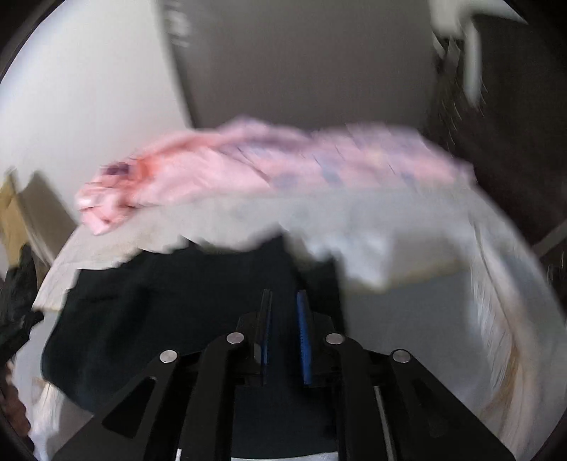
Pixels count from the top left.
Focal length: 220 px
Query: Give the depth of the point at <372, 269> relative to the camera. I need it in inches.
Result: 8.3
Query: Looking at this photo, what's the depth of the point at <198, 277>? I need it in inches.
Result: 8.1
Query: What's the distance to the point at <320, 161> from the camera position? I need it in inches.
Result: 13.7
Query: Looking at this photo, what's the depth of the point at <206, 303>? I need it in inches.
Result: 7.1
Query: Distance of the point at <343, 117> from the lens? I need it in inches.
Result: 22.5
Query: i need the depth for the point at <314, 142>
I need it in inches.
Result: 15.1
